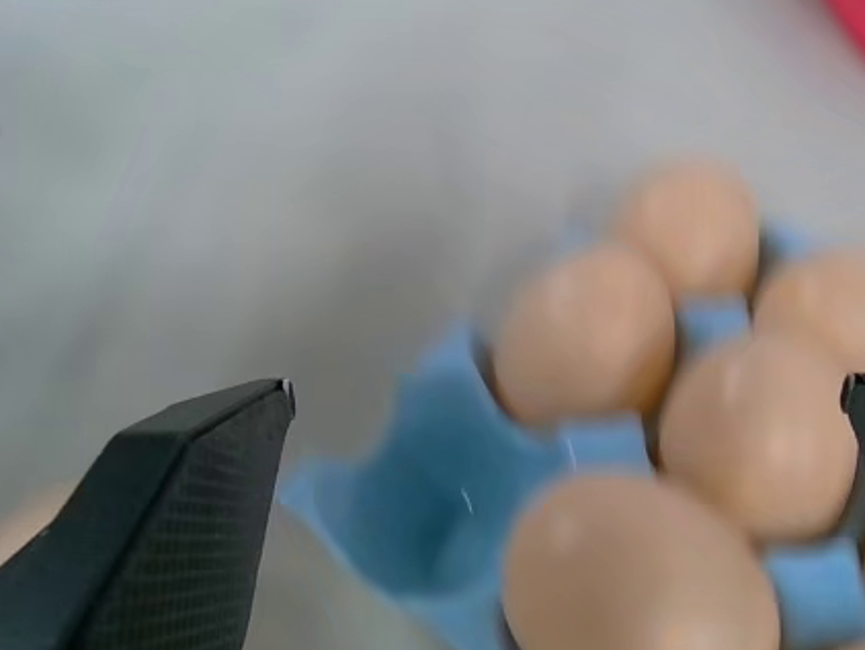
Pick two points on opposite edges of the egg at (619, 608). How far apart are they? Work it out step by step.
True size: about 4.6 cm
Edge pixels: (503, 608), (777, 608)
Size in the image = 777 - 503 = 274 px
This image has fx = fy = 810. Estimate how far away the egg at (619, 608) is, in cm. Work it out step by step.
Depth = focal length * true size / size in the image = 810 * 4.6 / 274 = 13.6 cm
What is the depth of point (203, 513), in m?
0.074
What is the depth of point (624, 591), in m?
0.127
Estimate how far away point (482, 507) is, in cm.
17.5
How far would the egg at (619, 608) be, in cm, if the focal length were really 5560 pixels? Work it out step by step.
Depth = focal length * true size / size in the image = 5560 * 4.6 / 274 = 93.3 cm
